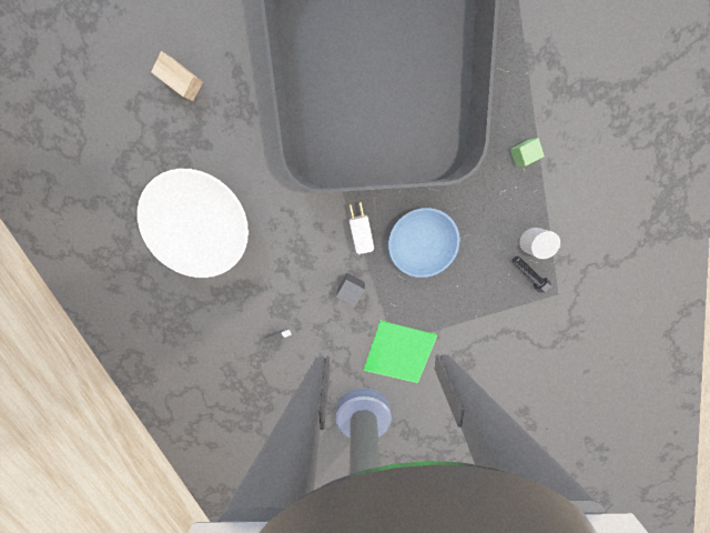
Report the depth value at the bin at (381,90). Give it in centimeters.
Around 33.8 cm.
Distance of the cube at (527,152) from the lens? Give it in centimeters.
34.1 cm from the camera.
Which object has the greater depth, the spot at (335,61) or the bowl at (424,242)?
The bowl at (424,242) is farther.
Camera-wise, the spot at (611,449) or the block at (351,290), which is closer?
The block at (351,290), by the look of it.
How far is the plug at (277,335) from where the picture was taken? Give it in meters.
The depth is 0.430 m.
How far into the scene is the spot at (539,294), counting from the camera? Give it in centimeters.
About 42.0 cm.
